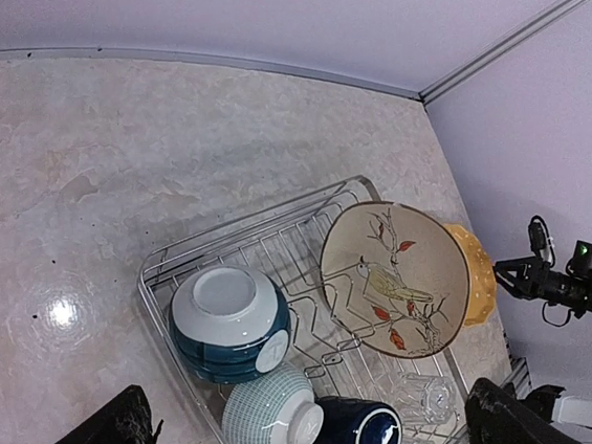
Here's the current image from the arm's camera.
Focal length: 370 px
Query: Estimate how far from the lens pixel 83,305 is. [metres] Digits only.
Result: 0.327
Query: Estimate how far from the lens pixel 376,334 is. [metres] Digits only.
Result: 0.446
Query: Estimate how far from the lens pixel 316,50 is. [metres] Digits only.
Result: 0.628
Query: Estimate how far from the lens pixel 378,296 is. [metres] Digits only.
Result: 0.440
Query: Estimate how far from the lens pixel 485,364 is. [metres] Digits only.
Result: 0.666
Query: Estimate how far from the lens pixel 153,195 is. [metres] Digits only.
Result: 0.410
